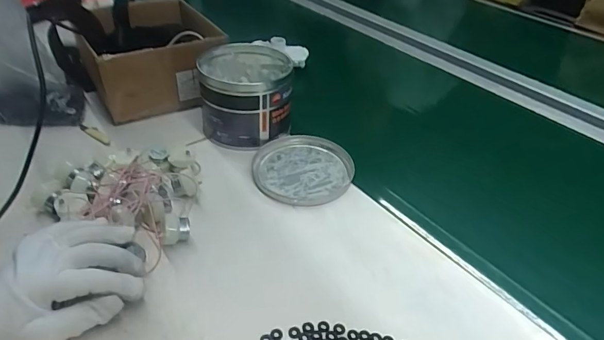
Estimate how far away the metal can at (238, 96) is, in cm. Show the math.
Edge pixels: (245, 43), (245, 149)
Actual size ≈ 15.5 cm
Apparent size = 149 - 43 = 106 px
Focal length ≈ 410 px
Distance = focal length · actual size / apparent size = 410 · 15.5 / 106 = 60.0 cm
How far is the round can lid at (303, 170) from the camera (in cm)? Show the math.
Edge pixels: (251, 170), (355, 170)
Actual size ≈ 13.8 cm
Apparent size = 355 - 251 = 104 px
Distance = focal length · actual size / apparent size = 410 · 13.8 / 104 = 54.4 cm
